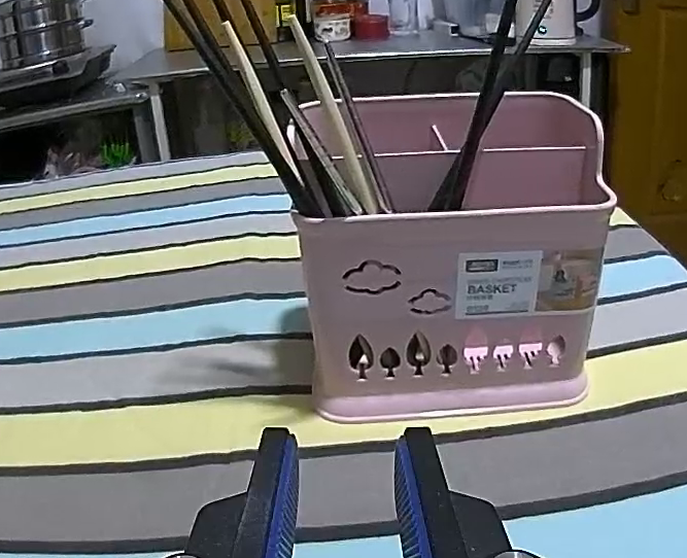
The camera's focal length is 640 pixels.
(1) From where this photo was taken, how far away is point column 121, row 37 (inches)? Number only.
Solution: 66.1
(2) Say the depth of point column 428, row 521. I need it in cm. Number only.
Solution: 9.0
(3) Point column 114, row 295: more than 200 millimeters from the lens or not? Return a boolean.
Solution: True
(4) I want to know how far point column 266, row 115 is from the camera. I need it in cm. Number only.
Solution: 26.4
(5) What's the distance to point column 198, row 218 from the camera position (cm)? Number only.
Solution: 57.4
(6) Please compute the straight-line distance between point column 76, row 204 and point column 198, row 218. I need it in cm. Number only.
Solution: 17.8
